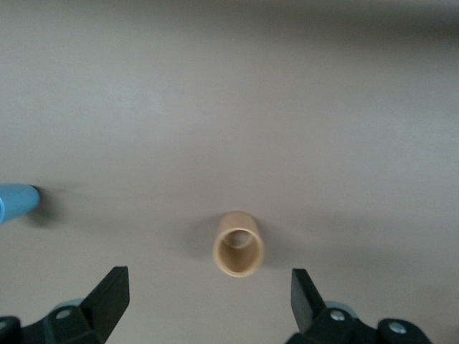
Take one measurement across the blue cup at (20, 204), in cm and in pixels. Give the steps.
True span ≈ 6.5 cm
Edges: (20, 184), (20, 216)
Apparent span = 216 - 184 = 32 px
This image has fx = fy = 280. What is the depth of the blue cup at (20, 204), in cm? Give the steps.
Depth = focal length · true span / apparent span = 280 · 6.5 / 32 = 56.9 cm
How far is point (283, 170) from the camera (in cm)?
55.9
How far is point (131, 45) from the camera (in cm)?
54.6
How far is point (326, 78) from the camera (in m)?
0.538
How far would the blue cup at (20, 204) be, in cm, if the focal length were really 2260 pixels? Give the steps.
Depth = focal length · true span / apparent span = 2260 · 6.5 / 32 = 459.1 cm
